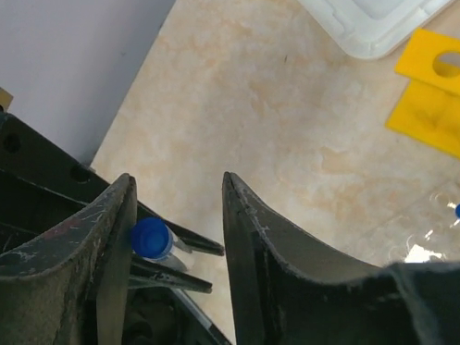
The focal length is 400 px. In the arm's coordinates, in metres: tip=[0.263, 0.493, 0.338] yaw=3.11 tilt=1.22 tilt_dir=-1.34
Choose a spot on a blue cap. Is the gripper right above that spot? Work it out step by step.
Blue cap: pixel (151, 234)
Where the gripper would land: (366, 214)
Error right in the image: about -0.006 m
Error up in the image: about -0.019 m
Image right, in the arm's axes = (cos(yaw), sin(yaw)) = (cos(3.11), sin(3.11)) = (-1.000, 0.032)
Image up, in the arm's axes = (-sin(yaw), cos(yaw)) = (-0.032, -1.000)
Move = error right * image right + error up * image up = -0.006 * (-1.000, 0.032) + (-0.019) * (-0.032, -1.000) = (0.007, 0.019) m
Goal = tip + move = (0.263, 0.493) + (0.007, 0.019) = (0.270, 0.512) m
Distance to move = sqrt(0.007^2 + 0.019^2) = 0.02025 m
Lined up (within 0.02 m)? 0.02025 >= 0.02, so no
